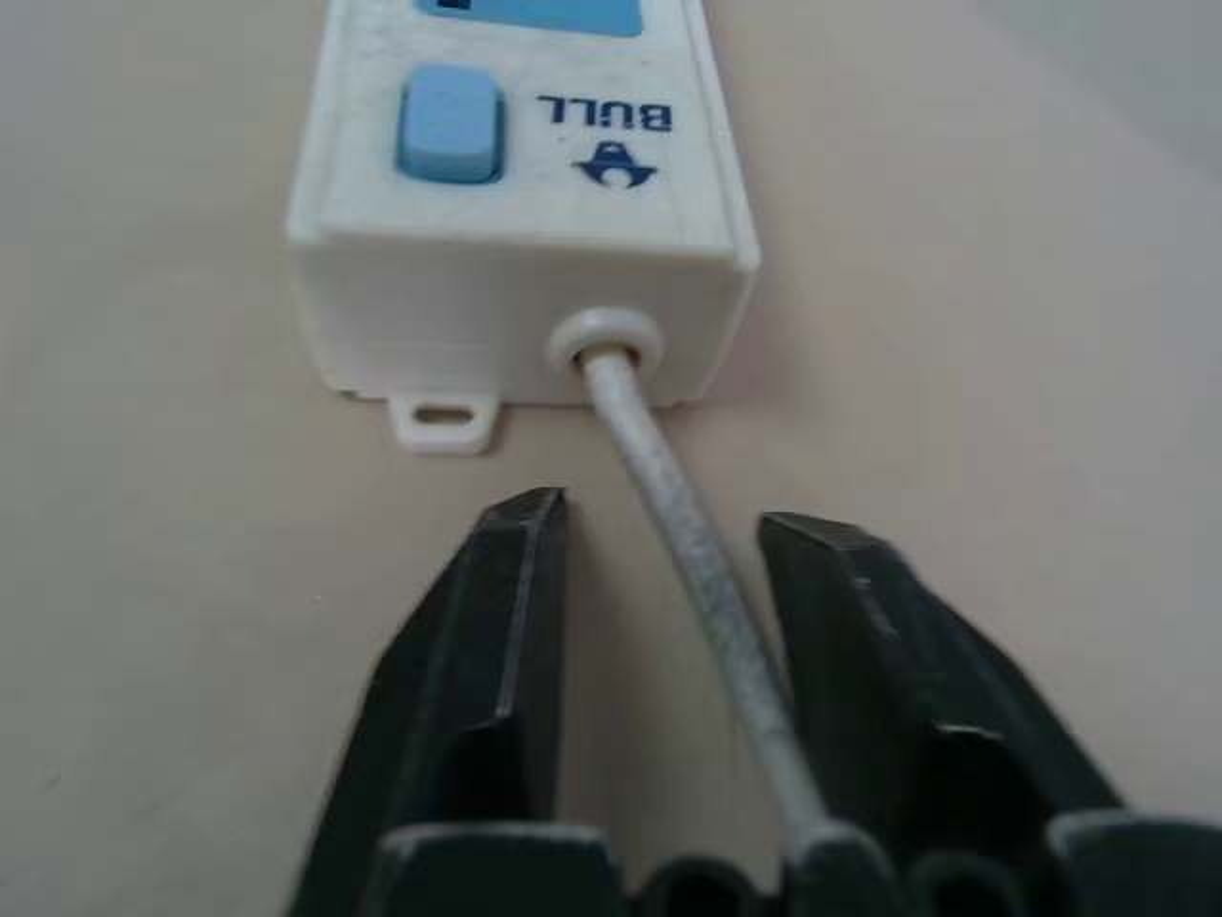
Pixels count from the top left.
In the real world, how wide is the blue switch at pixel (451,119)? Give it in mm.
about 13 mm

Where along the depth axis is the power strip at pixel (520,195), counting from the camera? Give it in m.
about 0.094 m

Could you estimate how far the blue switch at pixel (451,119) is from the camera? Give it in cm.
about 9.4 cm

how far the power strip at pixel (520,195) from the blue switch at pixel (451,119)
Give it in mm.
about 13 mm

